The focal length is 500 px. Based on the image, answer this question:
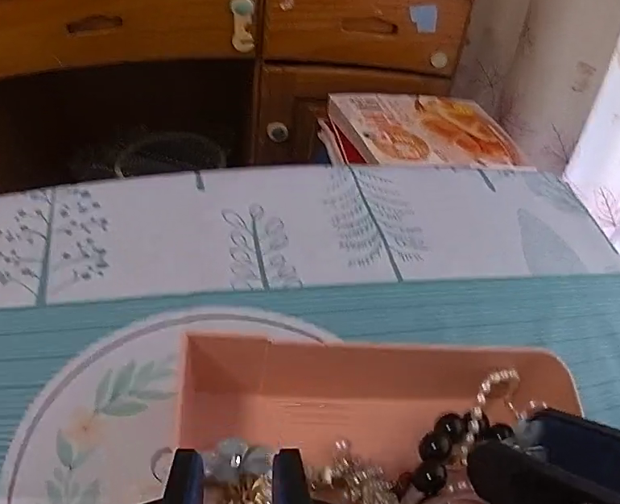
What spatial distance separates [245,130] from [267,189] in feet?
1.884

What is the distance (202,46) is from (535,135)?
20.76 inches

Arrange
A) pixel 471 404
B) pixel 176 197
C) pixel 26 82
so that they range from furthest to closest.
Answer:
pixel 26 82, pixel 176 197, pixel 471 404

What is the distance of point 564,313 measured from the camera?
293 mm

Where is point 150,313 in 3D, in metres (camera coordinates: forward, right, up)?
(0.248, -0.083, -0.031)

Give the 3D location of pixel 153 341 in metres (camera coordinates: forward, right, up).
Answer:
(0.236, -0.078, -0.044)

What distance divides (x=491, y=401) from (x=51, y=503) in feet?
0.705

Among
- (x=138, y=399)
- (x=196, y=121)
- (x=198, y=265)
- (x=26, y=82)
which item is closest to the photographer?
(x=138, y=399)

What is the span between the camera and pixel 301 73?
0.759m

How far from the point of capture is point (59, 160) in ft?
3.242

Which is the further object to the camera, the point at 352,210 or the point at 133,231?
the point at 352,210

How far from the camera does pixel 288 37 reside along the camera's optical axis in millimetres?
712

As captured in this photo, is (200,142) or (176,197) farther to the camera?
(200,142)

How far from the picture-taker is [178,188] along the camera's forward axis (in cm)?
32.1

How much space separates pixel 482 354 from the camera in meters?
0.206

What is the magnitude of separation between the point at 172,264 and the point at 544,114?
651mm

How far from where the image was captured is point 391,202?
0.340 metres

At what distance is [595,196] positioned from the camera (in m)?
0.582

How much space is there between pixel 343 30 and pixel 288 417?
657 mm

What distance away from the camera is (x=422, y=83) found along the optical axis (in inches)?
31.65

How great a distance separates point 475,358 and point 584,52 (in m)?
0.591

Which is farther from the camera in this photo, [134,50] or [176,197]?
[134,50]

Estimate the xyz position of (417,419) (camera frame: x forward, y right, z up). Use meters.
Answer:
(0.225, 0.053, -0.078)
